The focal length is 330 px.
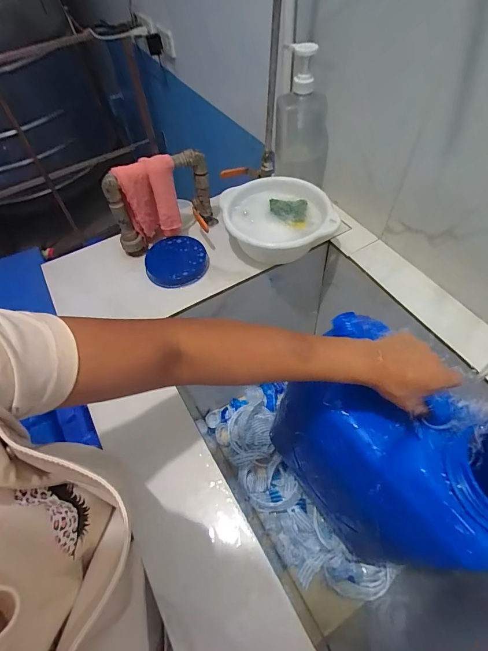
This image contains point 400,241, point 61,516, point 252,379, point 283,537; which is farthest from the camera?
point 283,537

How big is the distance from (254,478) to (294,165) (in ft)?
2.31

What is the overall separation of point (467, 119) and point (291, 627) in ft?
2.26

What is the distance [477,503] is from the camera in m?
0.35

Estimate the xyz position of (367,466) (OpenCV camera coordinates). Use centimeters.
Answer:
(16.7, 19.2, 45.0)

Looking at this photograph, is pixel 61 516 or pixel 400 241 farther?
pixel 400 241

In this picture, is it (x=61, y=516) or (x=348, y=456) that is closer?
(x=61, y=516)

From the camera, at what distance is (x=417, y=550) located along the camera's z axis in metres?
0.42

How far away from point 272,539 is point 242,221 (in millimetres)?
673

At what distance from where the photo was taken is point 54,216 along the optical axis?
4.925 ft

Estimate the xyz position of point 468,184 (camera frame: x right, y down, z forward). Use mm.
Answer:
(332, -209, 492)

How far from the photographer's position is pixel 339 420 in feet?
1.47

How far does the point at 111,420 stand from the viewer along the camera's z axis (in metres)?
0.48

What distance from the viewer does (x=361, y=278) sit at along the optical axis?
665 mm

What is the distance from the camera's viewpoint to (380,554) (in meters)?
0.53

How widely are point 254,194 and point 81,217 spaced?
1.46 m

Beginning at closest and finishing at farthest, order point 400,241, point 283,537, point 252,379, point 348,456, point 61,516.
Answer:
point 61,516 → point 252,379 → point 348,456 → point 400,241 → point 283,537

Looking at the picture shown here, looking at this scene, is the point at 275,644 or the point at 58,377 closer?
the point at 58,377

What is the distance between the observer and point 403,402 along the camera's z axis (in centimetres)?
37.2

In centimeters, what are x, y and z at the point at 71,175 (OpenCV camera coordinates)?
(-74.0, -64.3, 142.5)

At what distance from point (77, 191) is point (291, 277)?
4.443 ft

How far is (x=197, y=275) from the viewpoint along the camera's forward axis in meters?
0.62

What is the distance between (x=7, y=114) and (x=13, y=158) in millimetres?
170
